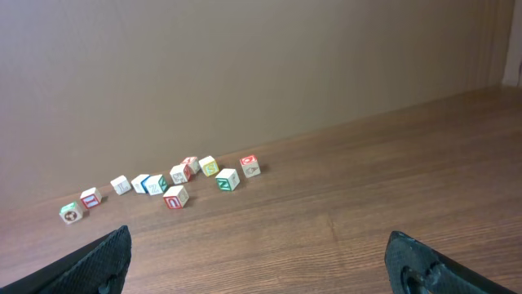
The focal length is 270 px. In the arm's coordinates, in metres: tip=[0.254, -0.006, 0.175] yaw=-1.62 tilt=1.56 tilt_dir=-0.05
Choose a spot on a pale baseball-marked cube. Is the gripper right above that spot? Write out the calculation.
Pale baseball-marked cube: at (227, 178)
Going straight down, the gripper lands: below the image
Error right in the image ≈ -0.103 m
Error up in the image ≈ 0.335 m
Image right, in the arm's axes = (cos(yaw), sin(yaw)) = (cos(-1.62), sin(-1.62)) = (-0.049, -0.999)
Image up, in the arm's axes = (-sin(yaw), cos(yaw)) = (0.999, -0.049)
Move = error right · image right + error up · image up = -0.103 · (-0.049, -0.999) + 0.335 · (0.999, -0.049) = (0.340, 0.086) m
Goal = tip + move = (0.254, -0.006) + (0.340, 0.086) = (0.594, 0.080) m
Distance to move = √(0.340² + 0.086²) = 0.351 m
Lined up (within 0.02 m)? 0.351 ≥ 0.02, so no
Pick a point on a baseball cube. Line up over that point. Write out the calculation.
Baseball cube: at (249, 162)
Going straight down, the gripper lands: below the image
Error right in the image ≈ -0.061 m
Error up in the image ≈ 0.369 m
Image right, in the arm's axes = (cos(yaw), sin(yaw)) = (cos(-1.62), sin(-1.62)) = (-0.049, -0.999)
Image up, in the arm's axes = (-sin(yaw), cos(yaw)) = (0.999, -0.049)
Move = error right · image right + error up · image up = -0.061 · (-0.049, -0.999) + 0.369 · (0.999, -0.049) = (0.372, 0.043) m
Goal = tip + move = (0.254, -0.006) + (0.372, 0.043) = (0.626, 0.037) m
Distance to move = √(0.372² + 0.043²) = 0.374 m
Lined up to begin with (within 0.02 m)? 0.374 ≥ 0.02, so no
